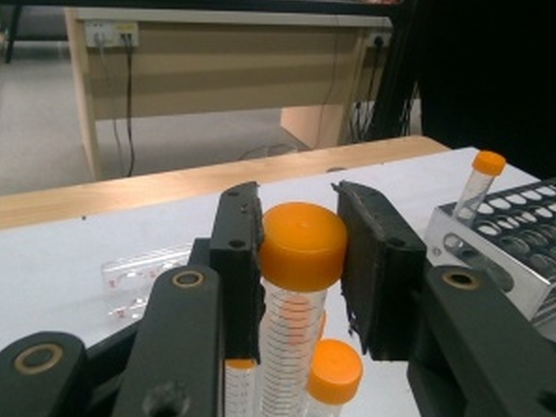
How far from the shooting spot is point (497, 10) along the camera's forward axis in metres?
1.224

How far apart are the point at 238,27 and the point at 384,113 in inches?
25.44

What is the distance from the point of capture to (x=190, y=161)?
1.997 m

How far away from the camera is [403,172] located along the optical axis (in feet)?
1.862

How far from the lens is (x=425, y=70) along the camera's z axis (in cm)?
154.0

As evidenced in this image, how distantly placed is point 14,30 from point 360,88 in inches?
118.54

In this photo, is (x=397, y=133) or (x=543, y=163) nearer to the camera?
(x=543, y=163)

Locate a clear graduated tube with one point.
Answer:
(302, 244)

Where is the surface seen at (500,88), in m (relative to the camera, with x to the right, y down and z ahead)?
(0.674, -0.363, 1.265)

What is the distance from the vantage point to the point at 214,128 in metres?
2.414

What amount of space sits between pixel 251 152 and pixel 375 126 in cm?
73.8

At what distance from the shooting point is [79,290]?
0.315 metres

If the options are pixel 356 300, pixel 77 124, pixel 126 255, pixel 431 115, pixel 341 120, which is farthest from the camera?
pixel 77 124

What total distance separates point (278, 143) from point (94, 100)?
1095mm

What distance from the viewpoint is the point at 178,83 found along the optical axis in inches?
60.35

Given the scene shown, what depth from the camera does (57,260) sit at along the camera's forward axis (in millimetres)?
339

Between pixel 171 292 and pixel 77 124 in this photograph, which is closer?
pixel 171 292

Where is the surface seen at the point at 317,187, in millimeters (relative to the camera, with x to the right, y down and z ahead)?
(48, -25, 504)
